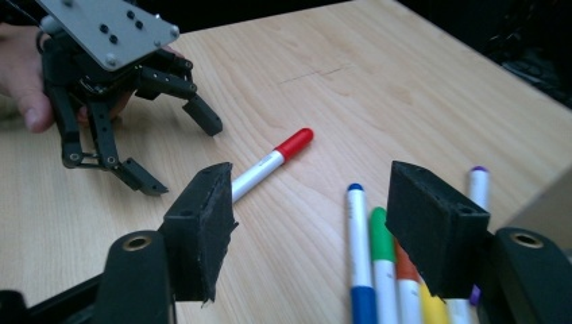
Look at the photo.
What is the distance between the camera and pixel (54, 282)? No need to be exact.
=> 20 centimetres
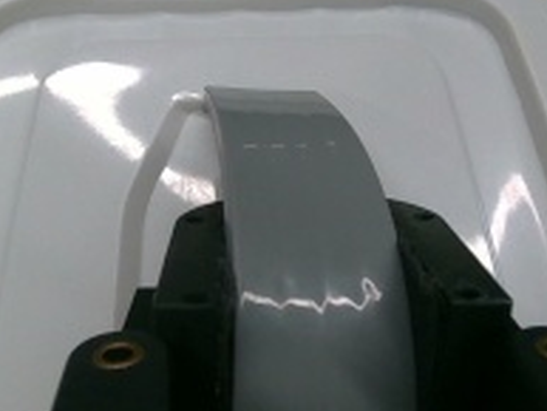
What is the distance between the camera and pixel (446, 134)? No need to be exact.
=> 19 centimetres
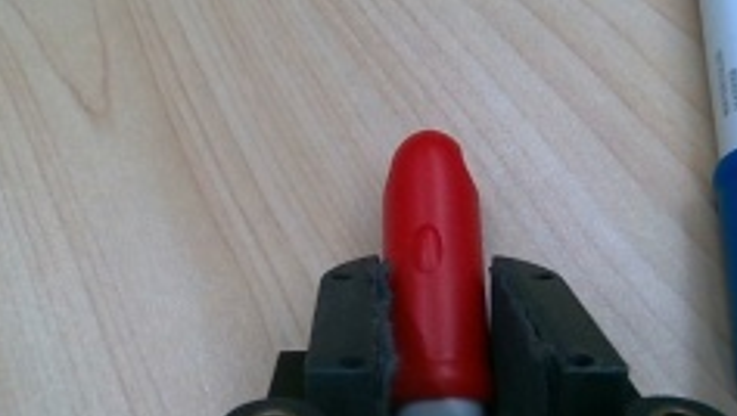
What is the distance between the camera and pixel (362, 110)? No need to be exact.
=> 14 centimetres
